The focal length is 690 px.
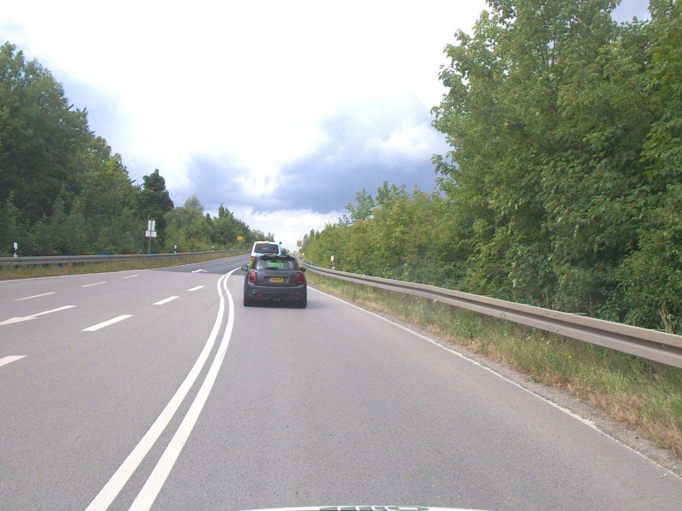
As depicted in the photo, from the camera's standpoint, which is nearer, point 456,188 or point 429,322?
point 429,322

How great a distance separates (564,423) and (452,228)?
15.4 meters

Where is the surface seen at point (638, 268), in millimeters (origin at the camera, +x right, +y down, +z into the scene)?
(4646, 195, 10771)

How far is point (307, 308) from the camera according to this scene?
18.6m

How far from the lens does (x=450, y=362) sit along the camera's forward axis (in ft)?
32.3

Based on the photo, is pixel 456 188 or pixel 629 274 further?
pixel 456 188

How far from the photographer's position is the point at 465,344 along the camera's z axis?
37.8 ft

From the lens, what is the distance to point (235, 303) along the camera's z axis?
62.9 feet

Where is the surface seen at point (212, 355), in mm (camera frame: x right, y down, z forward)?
(-1864, 1394, 10015)

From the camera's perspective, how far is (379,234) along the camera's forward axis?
29.8 meters

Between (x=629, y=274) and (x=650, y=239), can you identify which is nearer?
(x=650, y=239)

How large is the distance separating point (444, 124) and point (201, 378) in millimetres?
12896

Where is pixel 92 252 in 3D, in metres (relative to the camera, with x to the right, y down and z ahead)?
(-13.42, -0.14, 37.12)

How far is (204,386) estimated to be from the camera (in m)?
7.79

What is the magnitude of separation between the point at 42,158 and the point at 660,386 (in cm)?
4752

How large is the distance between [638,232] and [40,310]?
13.2 m

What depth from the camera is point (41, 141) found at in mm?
40156

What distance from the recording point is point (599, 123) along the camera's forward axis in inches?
480

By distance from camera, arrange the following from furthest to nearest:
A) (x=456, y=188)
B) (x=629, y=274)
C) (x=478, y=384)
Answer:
(x=456, y=188) → (x=629, y=274) → (x=478, y=384)

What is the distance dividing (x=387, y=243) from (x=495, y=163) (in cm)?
843

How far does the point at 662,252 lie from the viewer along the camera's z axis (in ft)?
32.2

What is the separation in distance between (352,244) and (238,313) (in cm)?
1793

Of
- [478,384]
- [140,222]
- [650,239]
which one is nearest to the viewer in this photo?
[478,384]
